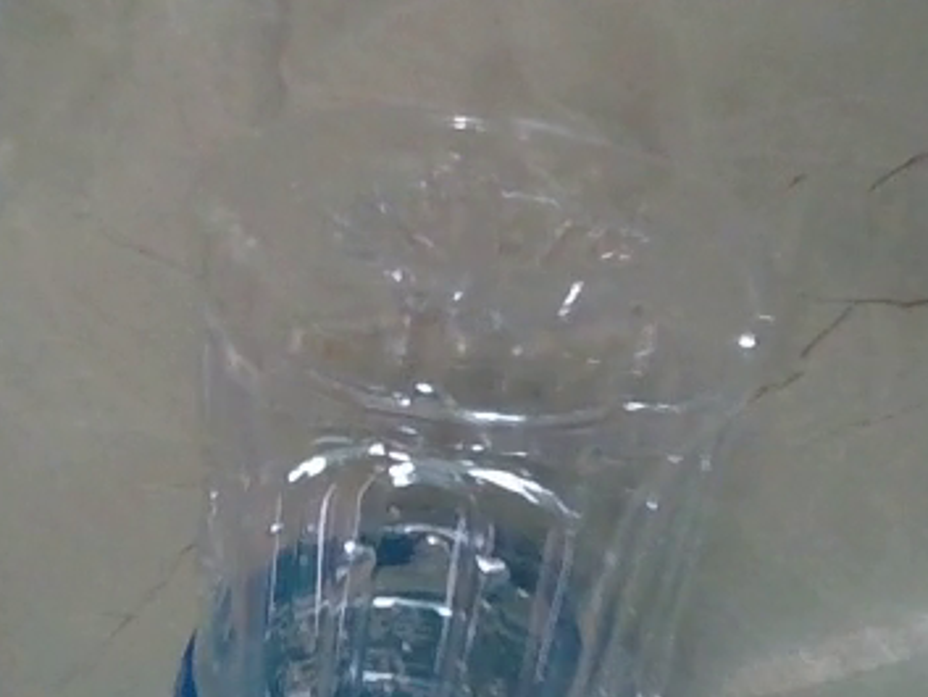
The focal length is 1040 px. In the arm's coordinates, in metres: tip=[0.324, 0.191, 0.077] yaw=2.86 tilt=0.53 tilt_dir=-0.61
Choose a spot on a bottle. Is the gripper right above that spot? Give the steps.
Bottle: pixel (482, 327)
Spot straight below the gripper: (664, 394)
Offset right in the image ≈ -0.029 m
Offset up in the image ≈ 0.005 m
Image right, in the arm's axes = (cos(yaw), sin(yaw)) = (cos(2.86), sin(2.86)) = (-0.961, 0.278)
Image up, in the arm's axes = (-sin(yaw), cos(yaw)) = (-0.278, -0.961)
Move = offset right × image right + offset up × image up = -0.029 × (-0.961, 0.278) + 0.005 × (-0.278, -0.961) = (0.026, -0.013) m
Goal = tip + move = (0.324, 0.191) + (0.026, -0.013) = (0.350, 0.178) m
Distance to move = √(0.026² + (-0.013)²) = 0.029 m
Lined up (within 0.02 m)? 0.029 ≥ 0.02, so no
